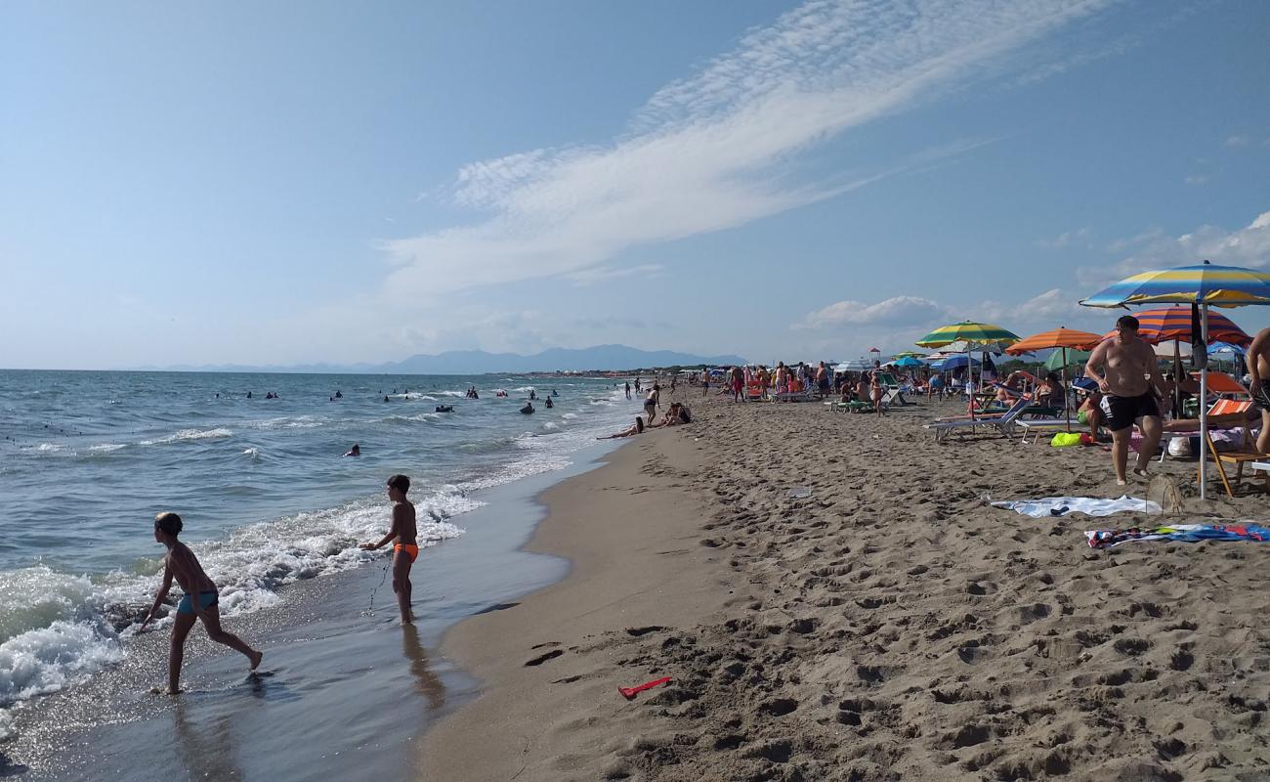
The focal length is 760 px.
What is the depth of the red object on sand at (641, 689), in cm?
366.2
